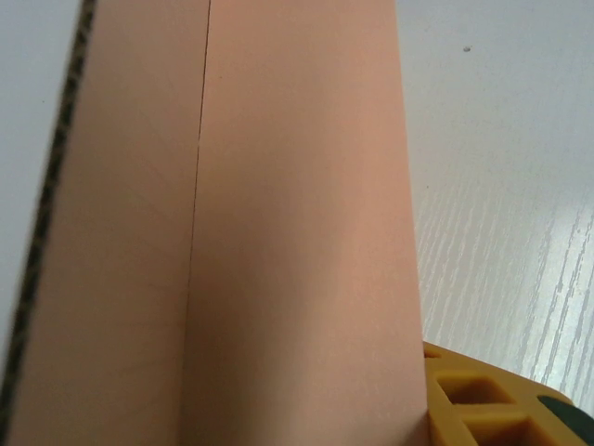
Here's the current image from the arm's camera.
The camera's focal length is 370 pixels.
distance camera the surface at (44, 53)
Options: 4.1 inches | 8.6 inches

8.6 inches

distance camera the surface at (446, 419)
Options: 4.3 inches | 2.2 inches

2.2 inches

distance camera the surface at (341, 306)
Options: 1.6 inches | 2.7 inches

2.7 inches

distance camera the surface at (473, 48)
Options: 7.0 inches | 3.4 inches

7.0 inches

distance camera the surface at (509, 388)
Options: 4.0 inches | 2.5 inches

2.5 inches

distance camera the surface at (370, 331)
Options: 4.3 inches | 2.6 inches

2.6 inches

